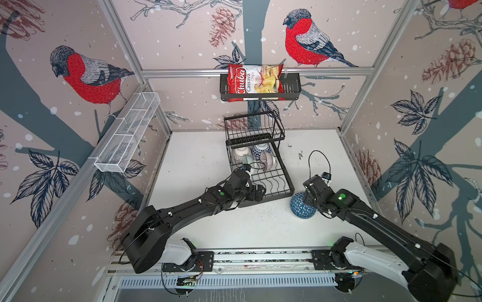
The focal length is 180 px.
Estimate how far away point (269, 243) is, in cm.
80.6
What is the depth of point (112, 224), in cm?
76.6
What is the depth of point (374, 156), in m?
0.982
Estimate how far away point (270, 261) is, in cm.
75.8
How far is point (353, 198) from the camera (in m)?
0.553
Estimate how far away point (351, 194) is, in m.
0.563
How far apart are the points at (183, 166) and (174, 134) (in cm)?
29.3
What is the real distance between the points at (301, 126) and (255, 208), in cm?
66.7
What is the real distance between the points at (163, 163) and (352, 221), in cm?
97.6
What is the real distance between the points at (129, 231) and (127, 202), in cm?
50.0
